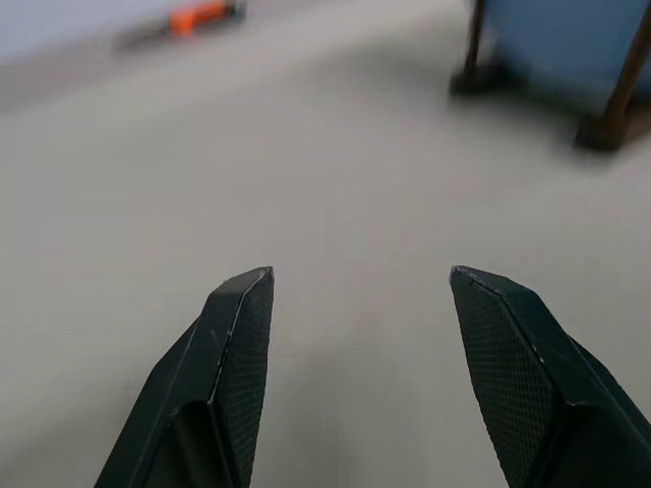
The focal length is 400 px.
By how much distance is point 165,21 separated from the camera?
448 millimetres

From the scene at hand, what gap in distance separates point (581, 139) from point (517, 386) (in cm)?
18.7

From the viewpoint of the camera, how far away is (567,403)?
0.06 metres

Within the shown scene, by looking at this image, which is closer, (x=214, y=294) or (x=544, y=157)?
(x=214, y=294)

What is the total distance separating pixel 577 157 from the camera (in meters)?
0.20

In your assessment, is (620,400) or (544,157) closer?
(620,400)

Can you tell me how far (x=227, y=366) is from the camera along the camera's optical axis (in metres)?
0.06

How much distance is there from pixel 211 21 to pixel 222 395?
0.46m

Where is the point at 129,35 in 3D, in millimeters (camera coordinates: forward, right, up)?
(433, -214, 233)

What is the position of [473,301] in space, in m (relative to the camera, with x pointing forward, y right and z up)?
(0.088, 0.033, -0.012)

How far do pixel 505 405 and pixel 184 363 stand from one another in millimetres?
57

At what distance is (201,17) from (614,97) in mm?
415

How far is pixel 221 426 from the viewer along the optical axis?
0.198 ft

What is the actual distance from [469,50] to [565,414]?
259 millimetres

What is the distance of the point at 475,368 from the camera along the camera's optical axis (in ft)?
0.28

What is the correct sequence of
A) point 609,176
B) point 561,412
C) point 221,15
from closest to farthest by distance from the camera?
1. point 561,412
2. point 609,176
3. point 221,15

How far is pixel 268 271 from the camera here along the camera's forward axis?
93mm

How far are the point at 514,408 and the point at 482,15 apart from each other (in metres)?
0.27

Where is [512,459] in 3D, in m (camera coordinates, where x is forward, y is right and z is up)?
(0.070, 0.033, -0.038)

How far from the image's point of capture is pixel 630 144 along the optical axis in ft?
0.65

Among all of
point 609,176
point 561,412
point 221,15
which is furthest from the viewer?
point 221,15

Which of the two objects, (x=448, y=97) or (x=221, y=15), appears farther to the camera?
(x=221, y=15)

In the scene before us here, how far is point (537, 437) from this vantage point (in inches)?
2.47
